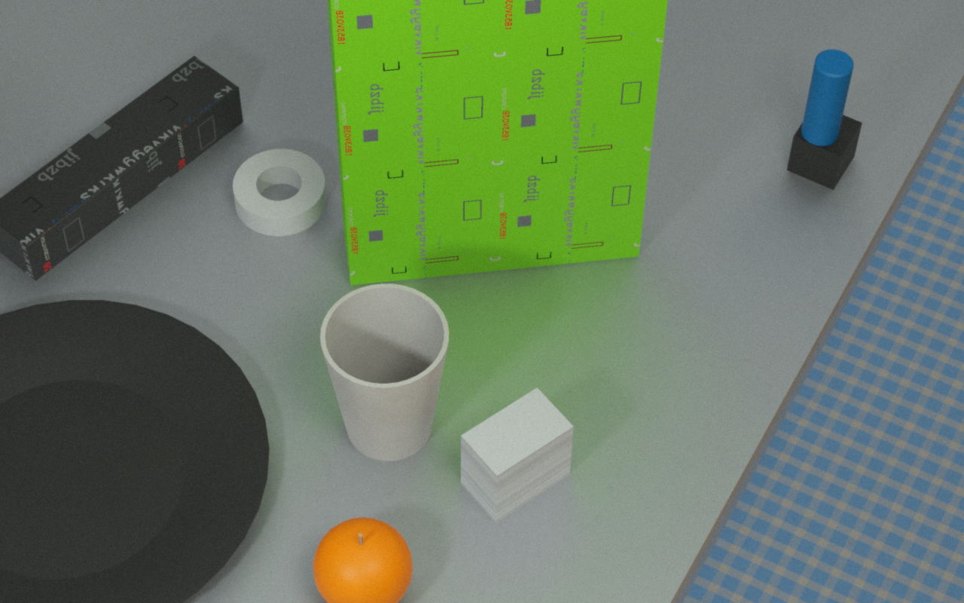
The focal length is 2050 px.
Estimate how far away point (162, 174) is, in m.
1.456
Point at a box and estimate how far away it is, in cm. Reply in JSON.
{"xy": [116, 166], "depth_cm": 142.2}
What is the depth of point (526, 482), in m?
1.286
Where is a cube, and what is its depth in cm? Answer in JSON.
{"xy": [825, 157], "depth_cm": 144.6}
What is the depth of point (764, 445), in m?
1.347
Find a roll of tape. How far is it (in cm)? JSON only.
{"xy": [285, 211], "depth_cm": 142.5}
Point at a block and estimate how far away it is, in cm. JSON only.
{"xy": [516, 454], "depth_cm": 126.2}
